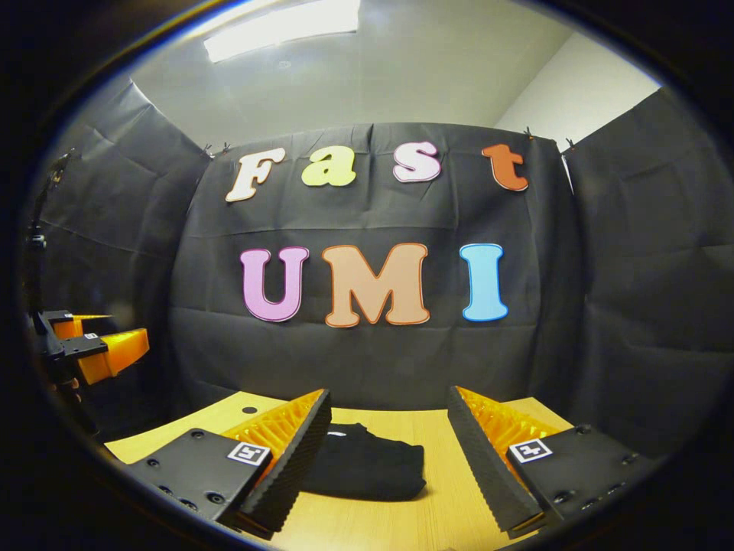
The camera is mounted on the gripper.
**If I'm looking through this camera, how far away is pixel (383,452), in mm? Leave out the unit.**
465

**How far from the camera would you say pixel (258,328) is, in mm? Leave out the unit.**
863

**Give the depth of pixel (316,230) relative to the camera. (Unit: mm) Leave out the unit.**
927

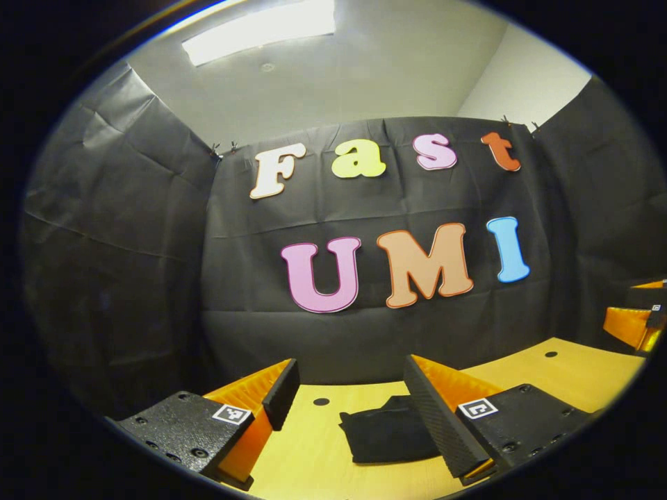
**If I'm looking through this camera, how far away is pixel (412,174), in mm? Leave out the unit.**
780

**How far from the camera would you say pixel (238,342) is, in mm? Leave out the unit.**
749

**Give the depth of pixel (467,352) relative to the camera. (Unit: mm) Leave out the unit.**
597

